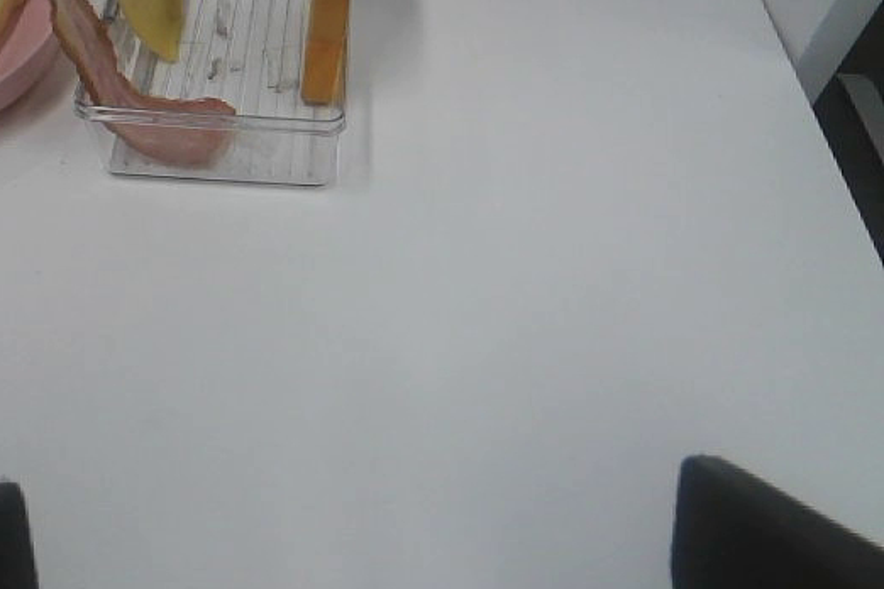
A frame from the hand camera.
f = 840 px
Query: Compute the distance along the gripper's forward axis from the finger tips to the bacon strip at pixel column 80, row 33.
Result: 33.2 centimetres or so.
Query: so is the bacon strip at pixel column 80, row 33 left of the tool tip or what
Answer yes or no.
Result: Yes.
